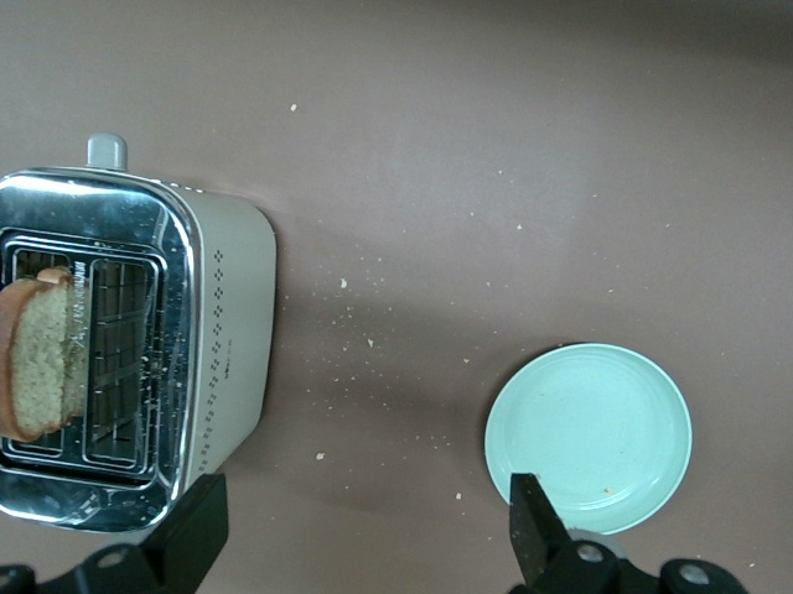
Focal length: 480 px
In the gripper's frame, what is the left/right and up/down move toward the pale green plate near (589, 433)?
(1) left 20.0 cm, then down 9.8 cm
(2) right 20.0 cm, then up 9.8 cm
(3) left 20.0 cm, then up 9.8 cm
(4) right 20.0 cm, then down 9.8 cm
4
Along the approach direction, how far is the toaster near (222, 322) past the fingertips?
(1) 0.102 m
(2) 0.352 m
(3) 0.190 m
3
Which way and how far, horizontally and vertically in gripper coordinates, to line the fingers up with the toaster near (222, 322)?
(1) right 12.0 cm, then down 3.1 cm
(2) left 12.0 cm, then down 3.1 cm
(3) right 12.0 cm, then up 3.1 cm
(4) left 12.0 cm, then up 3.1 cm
4
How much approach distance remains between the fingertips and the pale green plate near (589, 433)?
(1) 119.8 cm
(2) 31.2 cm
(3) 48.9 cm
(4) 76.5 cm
2
